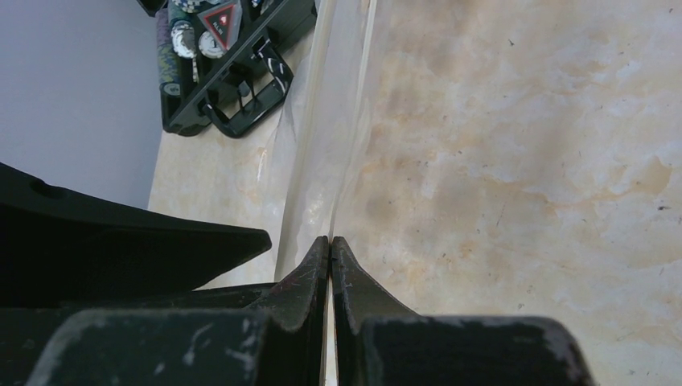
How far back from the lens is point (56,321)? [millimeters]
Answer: 71 mm
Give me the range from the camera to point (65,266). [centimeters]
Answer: 10.3 cm
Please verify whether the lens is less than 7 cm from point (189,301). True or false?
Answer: false
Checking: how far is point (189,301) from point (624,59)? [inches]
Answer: 10.3 in
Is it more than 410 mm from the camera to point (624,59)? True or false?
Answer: false
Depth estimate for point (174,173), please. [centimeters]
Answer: 58.0 cm
